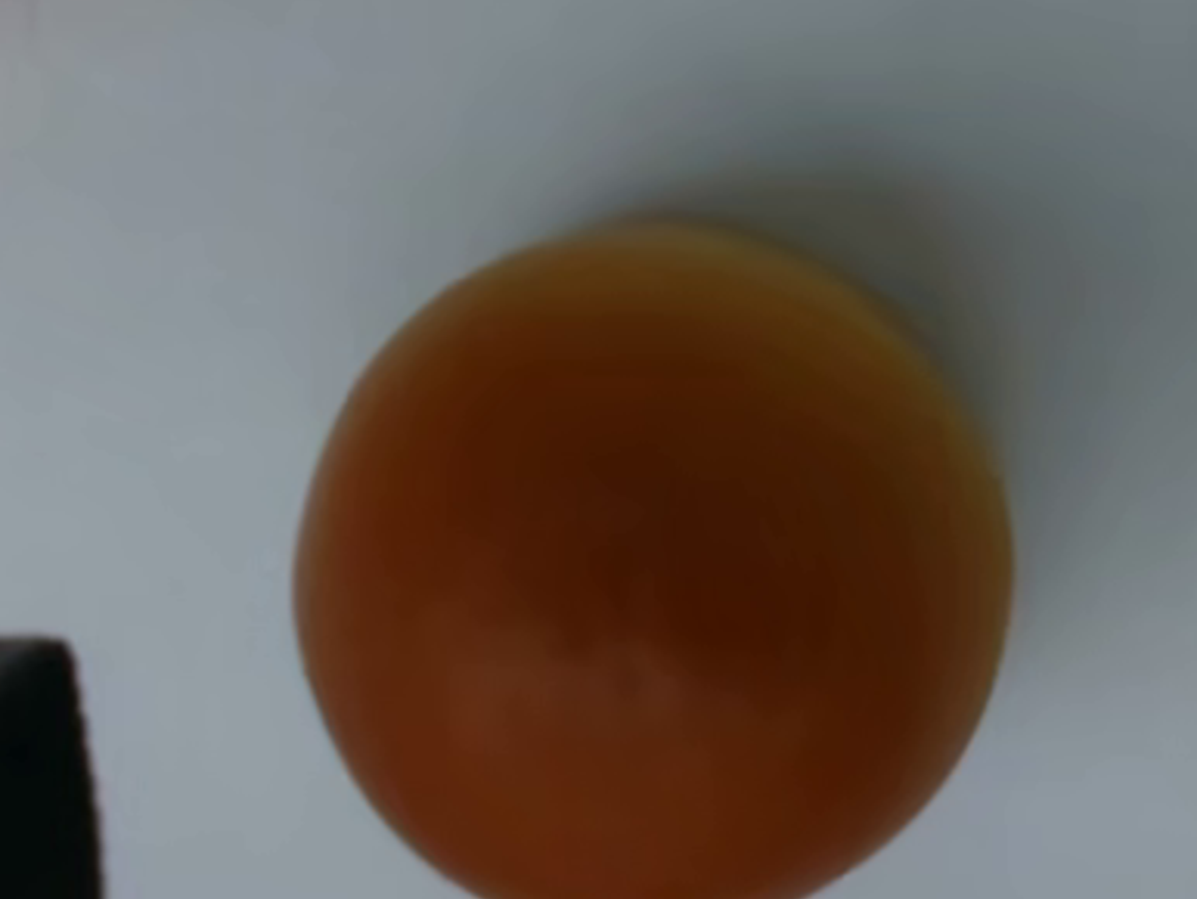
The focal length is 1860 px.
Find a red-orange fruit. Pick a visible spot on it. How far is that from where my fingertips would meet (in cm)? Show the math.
Where the fingertips would meet: pixel (812, 721), depth ≈ 12.0 cm
Red-orange fruit: pixel (658, 547), depth ≈ 15.8 cm
Forward = object depth - fingertip depth = 15.8 - 12.0 = 3.8 cm
Right of the fingertips ≈ -1.1 cm
Down from the fingertips ≈ -0.5 cm
Straight-line distance = √(forward² + right² + down²) = √(3.8² + (-1.1)² + (-0.5)²) = 4.0 cm
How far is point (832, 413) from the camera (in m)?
0.168
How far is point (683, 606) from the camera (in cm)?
15.7
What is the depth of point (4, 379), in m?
0.218
